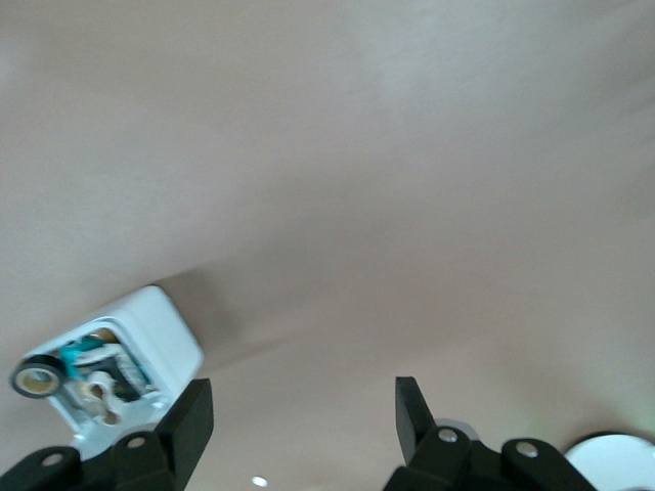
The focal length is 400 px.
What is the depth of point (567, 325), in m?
0.555
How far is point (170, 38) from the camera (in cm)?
47.1
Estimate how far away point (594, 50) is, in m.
0.446
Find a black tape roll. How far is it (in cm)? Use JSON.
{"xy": [37, 378], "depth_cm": 46.5}
